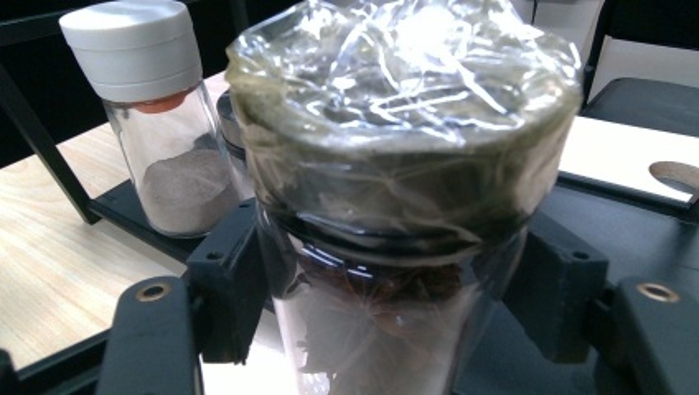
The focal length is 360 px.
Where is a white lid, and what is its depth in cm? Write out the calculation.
Pixel: (129, 37)
Edge pixels: (79, 62), (193, 35)
Span in pixels = √((193 - 79)² + (62 - 35)²) = 117 px
True span ≈ 5.2 cm
Depth = focal length × true span / span in pixels = 360 × 5.2 / 117 = 16.0 cm
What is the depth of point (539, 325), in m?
0.077
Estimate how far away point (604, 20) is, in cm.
78.8
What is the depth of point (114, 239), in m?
0.254
